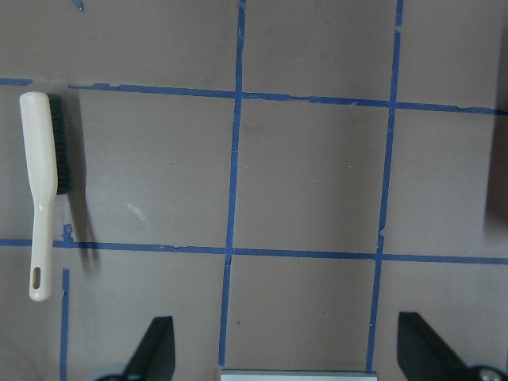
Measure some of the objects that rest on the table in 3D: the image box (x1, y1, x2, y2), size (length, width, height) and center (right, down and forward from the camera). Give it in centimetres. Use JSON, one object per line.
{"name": "white brush", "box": [20, 92, 70, 301], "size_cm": [25.5, 4.9, 8.1], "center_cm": [-26.6, 0.2, 48.0]}

